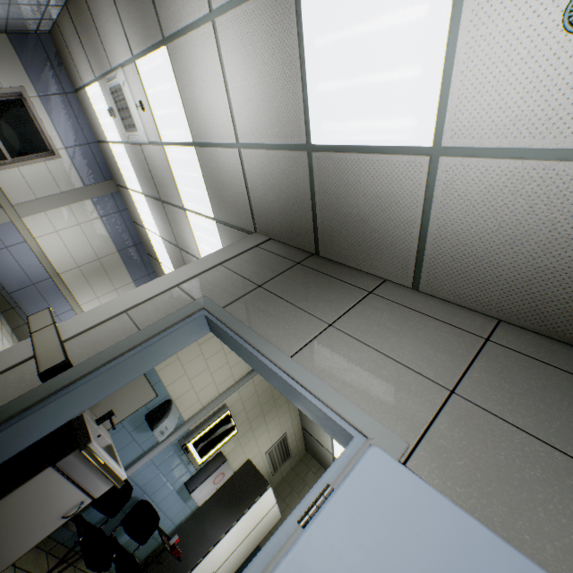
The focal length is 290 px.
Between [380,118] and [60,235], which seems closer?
[380,118]

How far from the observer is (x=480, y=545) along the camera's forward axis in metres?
0.90

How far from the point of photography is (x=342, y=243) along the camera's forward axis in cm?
253

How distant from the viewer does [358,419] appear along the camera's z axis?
1.40m

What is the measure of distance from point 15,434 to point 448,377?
2518mm

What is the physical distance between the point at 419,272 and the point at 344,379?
1.03 m

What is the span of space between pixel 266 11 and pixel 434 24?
49.5 inches

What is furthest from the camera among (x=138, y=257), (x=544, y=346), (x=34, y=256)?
(x=138, y=257)

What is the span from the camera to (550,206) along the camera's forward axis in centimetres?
140

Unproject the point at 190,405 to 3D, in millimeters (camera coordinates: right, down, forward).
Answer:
(-1160, 1430, 3453)

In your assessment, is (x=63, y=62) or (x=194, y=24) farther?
(x=63, y=62)

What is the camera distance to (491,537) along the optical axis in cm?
91

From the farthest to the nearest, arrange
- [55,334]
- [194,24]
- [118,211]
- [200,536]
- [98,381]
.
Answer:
[118,211]
[200,536]
[194,24]
[55,334]
[98,381]

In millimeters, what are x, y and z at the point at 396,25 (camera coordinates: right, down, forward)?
(579, -1378, 1513)

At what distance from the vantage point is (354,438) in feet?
4.44

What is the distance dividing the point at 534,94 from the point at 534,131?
0.15m

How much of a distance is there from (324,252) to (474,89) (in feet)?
5.25

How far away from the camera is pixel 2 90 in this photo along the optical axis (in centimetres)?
562

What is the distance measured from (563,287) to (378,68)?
159 centimetres

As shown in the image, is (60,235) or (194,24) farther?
(60,235)

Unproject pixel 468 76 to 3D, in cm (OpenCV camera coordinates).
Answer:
(89, -102, 140)

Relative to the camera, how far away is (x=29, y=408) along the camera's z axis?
174 centimetres

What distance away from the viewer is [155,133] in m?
4.30
